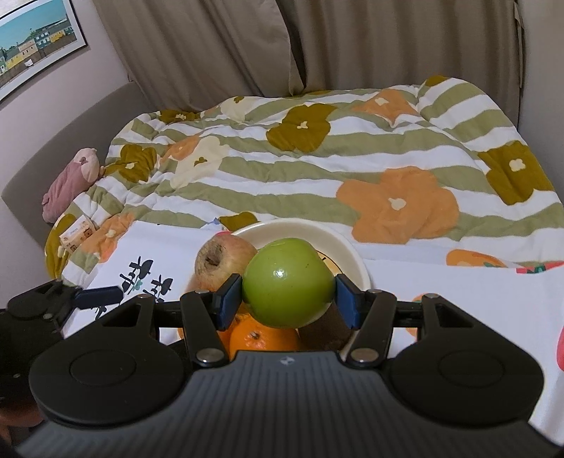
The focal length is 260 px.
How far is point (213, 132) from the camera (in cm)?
105.6
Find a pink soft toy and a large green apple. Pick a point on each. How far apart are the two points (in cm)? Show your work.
Pink soft toy: pixel (83, 171), depth: about 89.4 cm
Large green apple: pixel (288, 286), depth: about 12.1 cm
Gap in the image plane: about 92.5 cm
Depth gap = 89.4 - 12.1 = 77.3 cm
Straight-line distance = sqrt(gap in the image plane^2 + depth gap^2) = sqrt(92.5^2 + 77.3^2) = 120.5 cm
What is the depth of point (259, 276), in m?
0.128
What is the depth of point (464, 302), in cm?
20.8
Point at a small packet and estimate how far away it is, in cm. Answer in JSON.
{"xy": [83, 228], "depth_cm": 79.2}
